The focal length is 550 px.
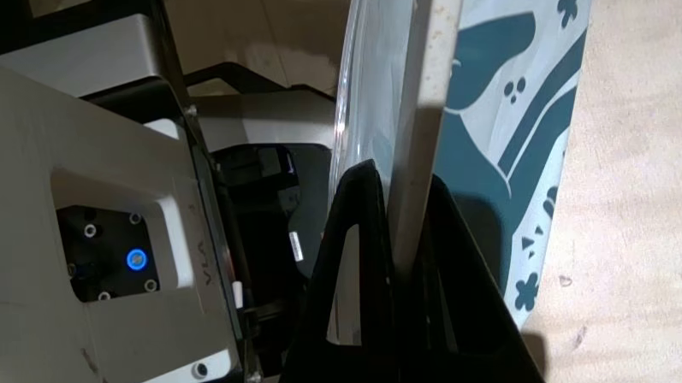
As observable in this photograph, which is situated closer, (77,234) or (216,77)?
(77,234)

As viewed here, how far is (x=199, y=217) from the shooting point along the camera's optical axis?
409 mm

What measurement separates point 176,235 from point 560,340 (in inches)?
9.79

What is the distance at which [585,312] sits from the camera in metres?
0.23

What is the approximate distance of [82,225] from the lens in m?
0.43

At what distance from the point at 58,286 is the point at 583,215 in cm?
21.5

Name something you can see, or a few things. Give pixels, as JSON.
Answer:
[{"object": "bag", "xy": [520, 104]}, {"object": "comb", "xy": [430, 60]}]

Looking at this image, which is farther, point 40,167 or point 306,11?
point 306,11

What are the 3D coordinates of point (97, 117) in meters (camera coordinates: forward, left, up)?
(0.293, 0.129, 0.039)

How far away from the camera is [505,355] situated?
8.0cm

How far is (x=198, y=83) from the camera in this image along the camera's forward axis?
0.85 metres

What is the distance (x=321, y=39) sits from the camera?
103.9 centimetres

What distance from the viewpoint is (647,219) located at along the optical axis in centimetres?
22.7

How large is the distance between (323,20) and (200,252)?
74.8 cm

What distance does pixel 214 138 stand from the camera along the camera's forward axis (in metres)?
0.80

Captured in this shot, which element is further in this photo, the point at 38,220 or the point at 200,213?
the point at 200,213

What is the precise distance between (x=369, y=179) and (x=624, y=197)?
0.16 metres

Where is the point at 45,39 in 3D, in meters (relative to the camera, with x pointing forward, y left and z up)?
(0.431, 0.230, 0.118)
